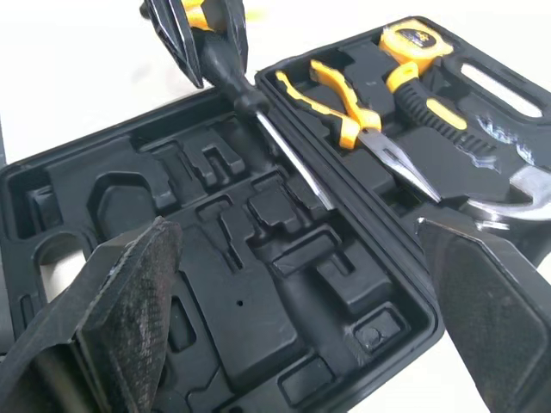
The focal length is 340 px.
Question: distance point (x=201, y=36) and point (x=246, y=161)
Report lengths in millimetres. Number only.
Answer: 86

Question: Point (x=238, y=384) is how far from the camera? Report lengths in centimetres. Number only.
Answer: 16.0

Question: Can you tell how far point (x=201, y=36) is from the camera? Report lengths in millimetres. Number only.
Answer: 220

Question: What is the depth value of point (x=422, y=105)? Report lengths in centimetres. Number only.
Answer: 25.9

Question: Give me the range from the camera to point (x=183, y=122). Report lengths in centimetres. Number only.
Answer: 25.9

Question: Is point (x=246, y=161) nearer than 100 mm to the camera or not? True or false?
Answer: False

